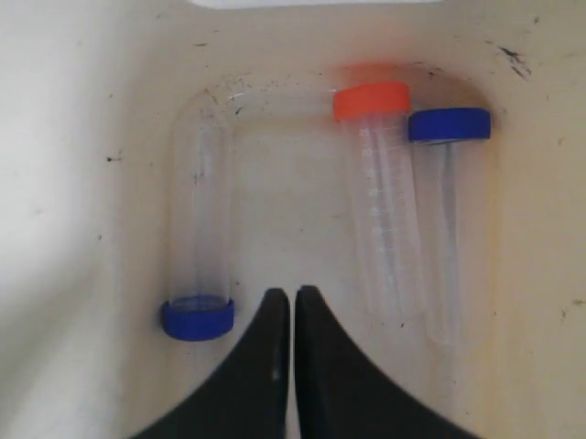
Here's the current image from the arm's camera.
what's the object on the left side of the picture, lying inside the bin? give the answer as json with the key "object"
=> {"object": "clear plastic tube with a blue cap"}
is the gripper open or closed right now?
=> it looks closed, with its two dark fingers right next to each other.
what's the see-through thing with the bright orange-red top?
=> it's a clear plastic tube with a screw cap.
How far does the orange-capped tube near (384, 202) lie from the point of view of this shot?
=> 221 mm
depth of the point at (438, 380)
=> 225 mm
